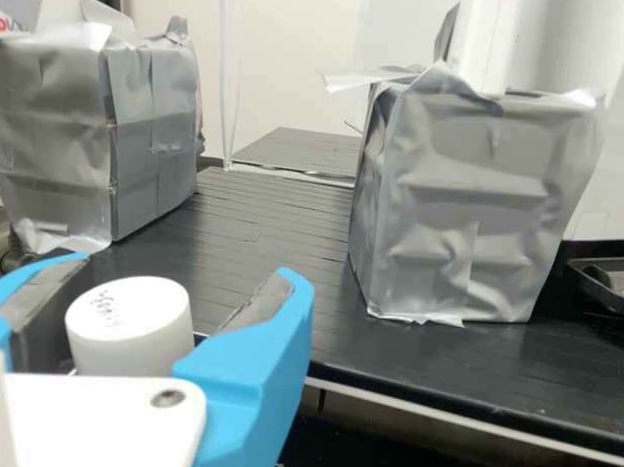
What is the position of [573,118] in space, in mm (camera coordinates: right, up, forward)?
(112, 50, 193)

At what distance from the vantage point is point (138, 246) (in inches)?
10.99

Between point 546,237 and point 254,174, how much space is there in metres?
0.29

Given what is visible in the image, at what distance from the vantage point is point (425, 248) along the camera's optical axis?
217 mm

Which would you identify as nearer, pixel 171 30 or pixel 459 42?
pixel 459 42

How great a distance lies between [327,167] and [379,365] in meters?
0.34

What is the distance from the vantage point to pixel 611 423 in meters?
0.17

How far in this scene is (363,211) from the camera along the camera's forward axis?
0.25 m

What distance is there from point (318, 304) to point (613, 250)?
16.8cm

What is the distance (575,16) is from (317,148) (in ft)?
1.25

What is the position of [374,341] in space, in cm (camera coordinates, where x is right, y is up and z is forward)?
(3.0, -5.1, 20.9)

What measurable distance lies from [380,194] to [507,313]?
0.313 ft

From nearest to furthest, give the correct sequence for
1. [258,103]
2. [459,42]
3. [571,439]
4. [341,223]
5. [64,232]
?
[571,439] → [459,42] → [64,232] → [341,223] → [258,103]

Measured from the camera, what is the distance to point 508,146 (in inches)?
7.81

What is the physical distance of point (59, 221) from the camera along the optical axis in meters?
0.28

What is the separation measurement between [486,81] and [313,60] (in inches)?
33.63

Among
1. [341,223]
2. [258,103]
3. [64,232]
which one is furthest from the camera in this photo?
[258,103]

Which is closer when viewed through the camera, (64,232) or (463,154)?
(463,154)

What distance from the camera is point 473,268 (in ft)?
0.73

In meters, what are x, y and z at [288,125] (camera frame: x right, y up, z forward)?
(-0.056, 0.255, 1.043)

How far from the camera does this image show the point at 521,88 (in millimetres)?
259

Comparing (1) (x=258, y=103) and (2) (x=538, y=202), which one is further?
(1) (x=258, y=103)

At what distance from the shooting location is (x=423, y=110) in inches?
7.50
